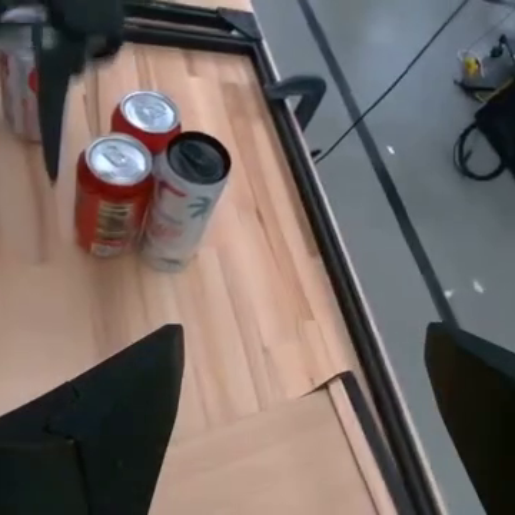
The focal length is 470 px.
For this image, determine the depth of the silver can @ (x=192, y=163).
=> From where the picture was taken, the silver can @ (x=192, y=163) is about 37.7 centimetres away.
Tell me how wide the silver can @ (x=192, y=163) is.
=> Width-wise, the silver can @ (x=192, y=163) comes in at 5.0 centimetres.
